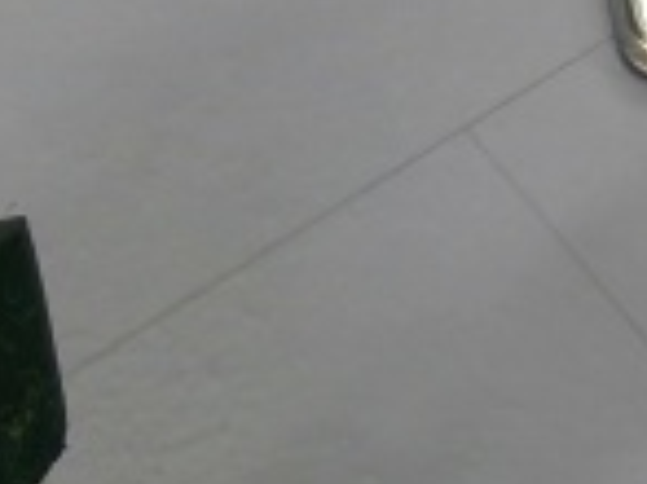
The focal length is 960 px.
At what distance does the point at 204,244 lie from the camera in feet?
0.591

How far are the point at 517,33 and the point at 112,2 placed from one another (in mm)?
81

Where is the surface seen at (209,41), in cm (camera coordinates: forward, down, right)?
(19.9, -3.9, -2.1)

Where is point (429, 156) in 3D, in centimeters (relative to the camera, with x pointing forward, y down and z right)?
(18.5, -1.6, 2.1)

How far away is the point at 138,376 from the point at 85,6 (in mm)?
79

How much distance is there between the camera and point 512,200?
0.179 metres

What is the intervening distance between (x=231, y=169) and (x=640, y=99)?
0.081 meters

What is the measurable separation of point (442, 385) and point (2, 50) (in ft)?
0.357

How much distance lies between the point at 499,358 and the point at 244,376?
45 millimetres

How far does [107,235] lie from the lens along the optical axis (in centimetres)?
18.2

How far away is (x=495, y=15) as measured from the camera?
0.648ft

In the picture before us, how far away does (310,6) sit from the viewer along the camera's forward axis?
201 millimetres

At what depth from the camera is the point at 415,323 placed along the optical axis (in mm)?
170

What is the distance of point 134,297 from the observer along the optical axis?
17.7 centimetres

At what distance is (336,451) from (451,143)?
6.4 cm

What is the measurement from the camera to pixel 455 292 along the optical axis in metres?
0.172

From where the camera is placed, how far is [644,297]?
0.169m

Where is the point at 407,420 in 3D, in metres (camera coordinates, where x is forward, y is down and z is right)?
(0.163, 0.031, 0.015)
